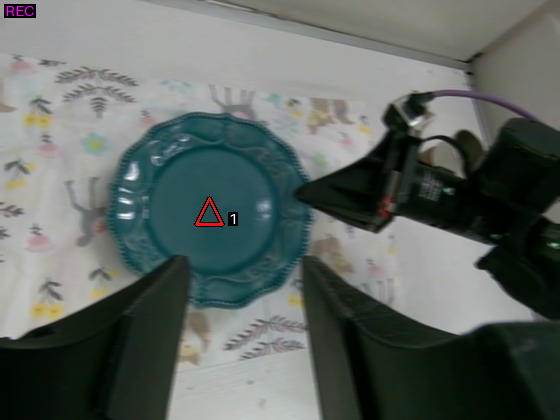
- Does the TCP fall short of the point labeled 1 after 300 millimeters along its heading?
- no
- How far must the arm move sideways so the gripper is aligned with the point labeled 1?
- 42 millimeters left
